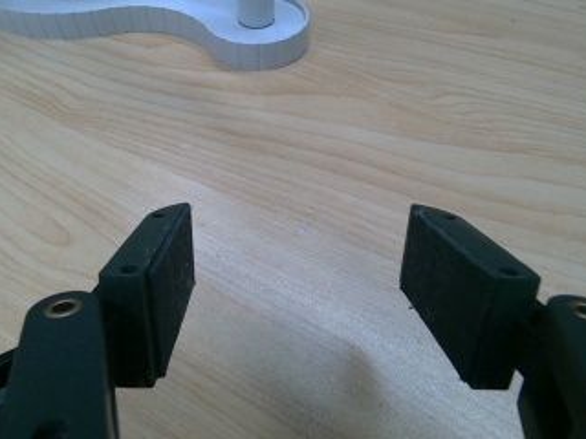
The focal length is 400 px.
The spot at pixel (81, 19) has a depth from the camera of 0.219 m.
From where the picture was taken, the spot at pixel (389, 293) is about 0.137 m away.
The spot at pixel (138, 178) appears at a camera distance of 0.162 m.
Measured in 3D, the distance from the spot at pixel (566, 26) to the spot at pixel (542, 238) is 0.173 m.
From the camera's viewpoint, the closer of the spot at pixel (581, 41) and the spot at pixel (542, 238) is the spot at pixel (542, 238).
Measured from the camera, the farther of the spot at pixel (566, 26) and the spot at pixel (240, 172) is the spot at pixel (566, 26).
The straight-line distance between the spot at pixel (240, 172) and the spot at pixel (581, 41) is 0.219 m.
